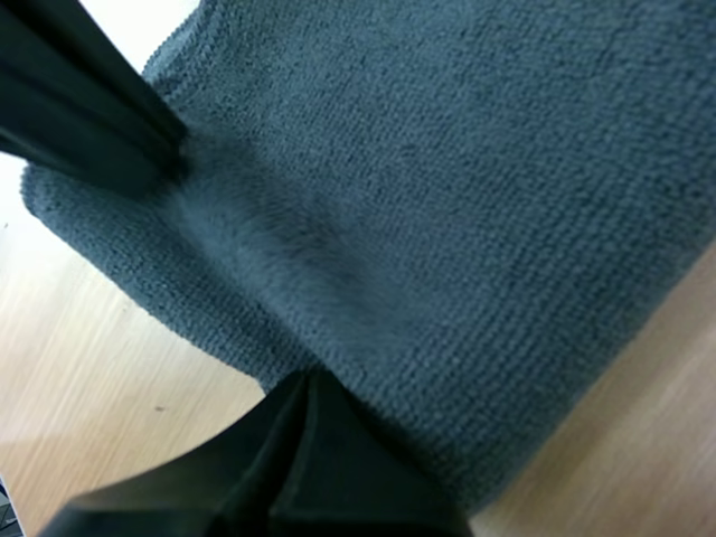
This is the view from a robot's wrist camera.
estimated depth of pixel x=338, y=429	3.2 in.
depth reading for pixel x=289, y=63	4.9 in.
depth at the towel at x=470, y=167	3.7 in.
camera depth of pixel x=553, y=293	3.2 in.
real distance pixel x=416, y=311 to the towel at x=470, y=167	1.3 in.
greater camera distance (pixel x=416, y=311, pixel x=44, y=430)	Pixel x=44, y=430.
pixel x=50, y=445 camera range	7.8 in.
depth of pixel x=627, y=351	3.7 in.
